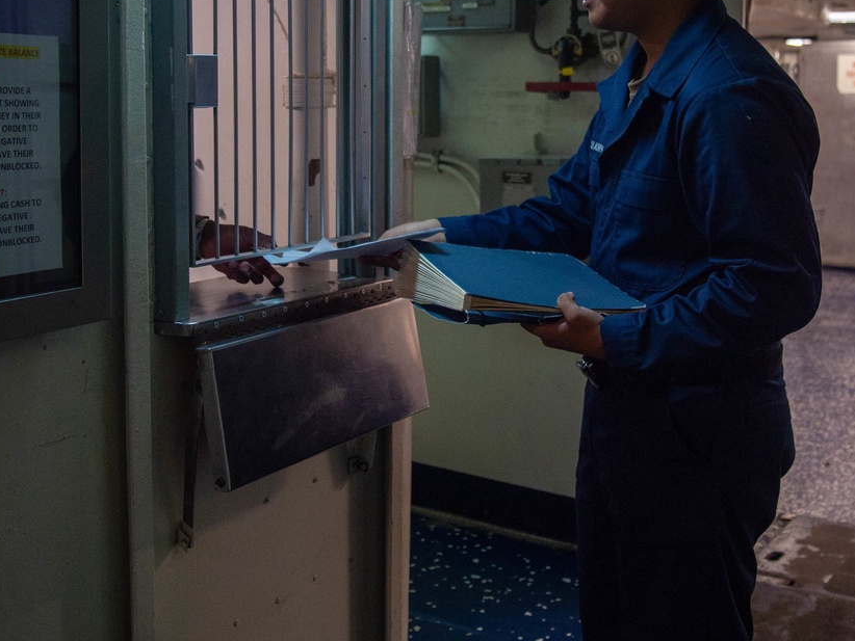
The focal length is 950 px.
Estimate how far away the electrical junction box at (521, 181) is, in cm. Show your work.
Endpoints: (478, 161), (565, 159)
True size: about 29.6 cm
Size in pixels = sqrt((565 - 478)^2 + (161 - 159)^2) = 87 px
Depth = focal length * true size / size in pixels = 950 * 29.6 / 87 = 323.2 cm
